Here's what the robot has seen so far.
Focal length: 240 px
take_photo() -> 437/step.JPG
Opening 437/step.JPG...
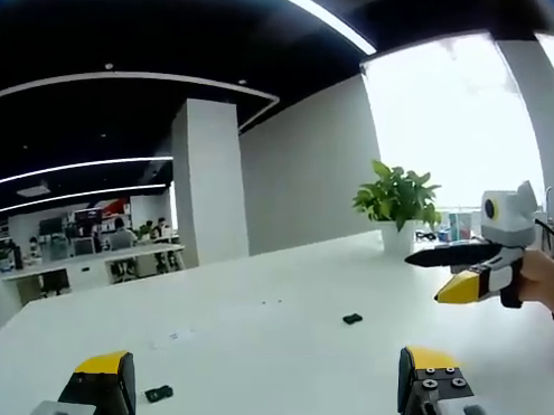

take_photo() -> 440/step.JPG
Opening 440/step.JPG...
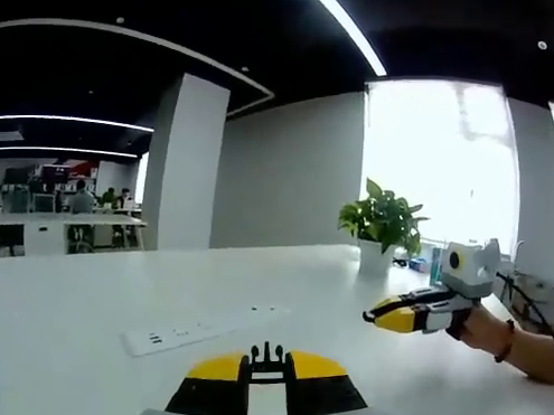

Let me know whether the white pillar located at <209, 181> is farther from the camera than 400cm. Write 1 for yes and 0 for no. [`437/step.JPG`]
0
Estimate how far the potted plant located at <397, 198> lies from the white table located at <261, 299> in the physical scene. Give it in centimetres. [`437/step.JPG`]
61
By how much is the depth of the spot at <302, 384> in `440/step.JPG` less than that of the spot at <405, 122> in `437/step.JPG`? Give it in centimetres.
199
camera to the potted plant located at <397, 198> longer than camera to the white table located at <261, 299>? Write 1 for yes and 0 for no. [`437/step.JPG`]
1
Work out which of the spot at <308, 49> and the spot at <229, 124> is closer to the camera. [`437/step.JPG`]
spot at <308, 49>
